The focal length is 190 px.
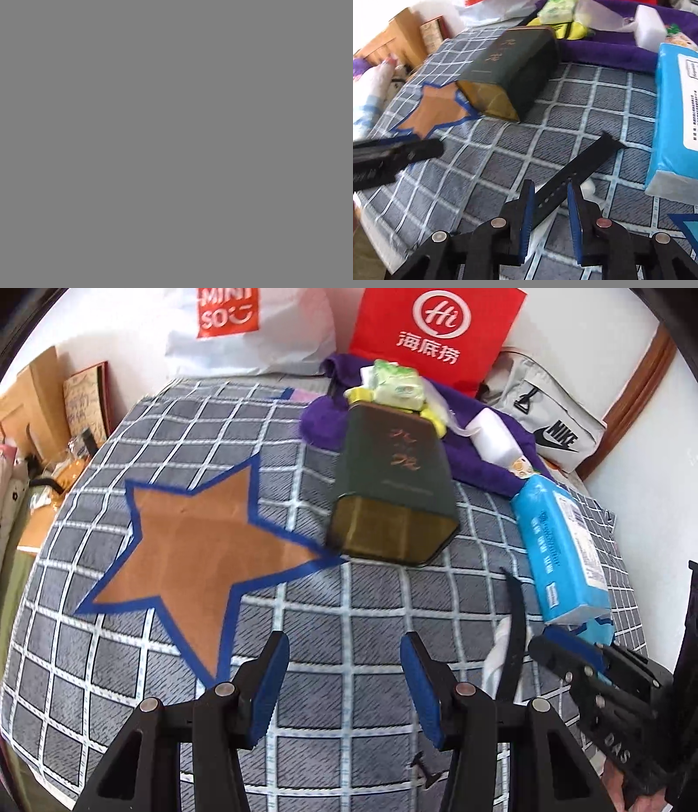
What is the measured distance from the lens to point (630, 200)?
140 mm

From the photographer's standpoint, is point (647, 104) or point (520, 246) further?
point (647, 104)

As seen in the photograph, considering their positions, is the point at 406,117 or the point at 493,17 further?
the point at 493,17

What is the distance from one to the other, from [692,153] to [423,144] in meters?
0.203

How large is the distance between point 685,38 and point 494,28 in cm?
39.4

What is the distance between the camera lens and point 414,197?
20.8cm

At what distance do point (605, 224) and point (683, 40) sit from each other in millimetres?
306

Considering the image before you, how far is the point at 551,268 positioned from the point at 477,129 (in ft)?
0.566

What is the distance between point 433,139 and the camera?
0.527 ft

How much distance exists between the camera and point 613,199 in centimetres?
14.5

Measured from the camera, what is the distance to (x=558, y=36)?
25.9 centimetres

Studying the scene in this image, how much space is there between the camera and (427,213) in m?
0.190

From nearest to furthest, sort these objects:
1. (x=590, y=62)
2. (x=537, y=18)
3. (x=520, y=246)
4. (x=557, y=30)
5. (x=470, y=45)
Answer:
(x=520, y=246), (x=590, y=62), (x=557, y=30), (x=537, y=18), (x=470, y=45)

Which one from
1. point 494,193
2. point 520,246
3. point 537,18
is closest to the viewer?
point 520,246

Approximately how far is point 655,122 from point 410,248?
307 millimetres

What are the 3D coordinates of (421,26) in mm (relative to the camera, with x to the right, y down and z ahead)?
(-513, -522, 702)

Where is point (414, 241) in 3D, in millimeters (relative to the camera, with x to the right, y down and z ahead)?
(-133, 116, 175)

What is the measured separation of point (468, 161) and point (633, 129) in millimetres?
179

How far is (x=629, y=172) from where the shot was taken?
0.501 ft

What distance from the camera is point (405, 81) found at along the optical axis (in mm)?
962

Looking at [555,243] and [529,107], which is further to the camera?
[529,107]

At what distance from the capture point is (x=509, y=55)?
7.66 inches

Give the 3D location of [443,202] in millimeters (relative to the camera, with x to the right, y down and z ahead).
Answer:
(-91, 68, 191)
